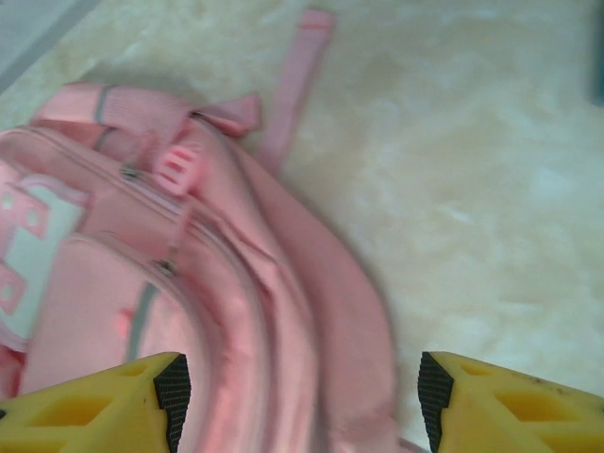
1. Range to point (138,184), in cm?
24.6
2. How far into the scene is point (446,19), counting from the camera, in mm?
229
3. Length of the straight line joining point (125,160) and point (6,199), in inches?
4.0
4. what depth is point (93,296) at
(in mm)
223
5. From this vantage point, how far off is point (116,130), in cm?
30.2
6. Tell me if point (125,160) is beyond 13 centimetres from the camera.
yes
